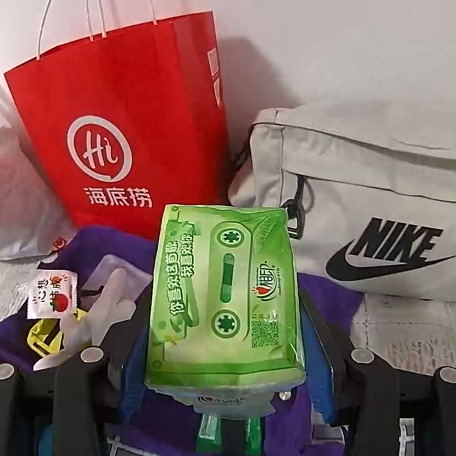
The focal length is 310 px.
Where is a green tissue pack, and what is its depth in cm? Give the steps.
Position in the image: (226, 293)
Edges: (151, 309), (298, 314)
Apparent size = √((298 - 151)² + (314 - 309)²) = 147 px
Real size ≈ 5.0 cm
Distance = focal length · real size / apparent size = 310 · 5.0 / 147 = 10.5 cm
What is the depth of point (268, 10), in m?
0.302
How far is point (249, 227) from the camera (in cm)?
11.9
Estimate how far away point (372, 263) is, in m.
0.282
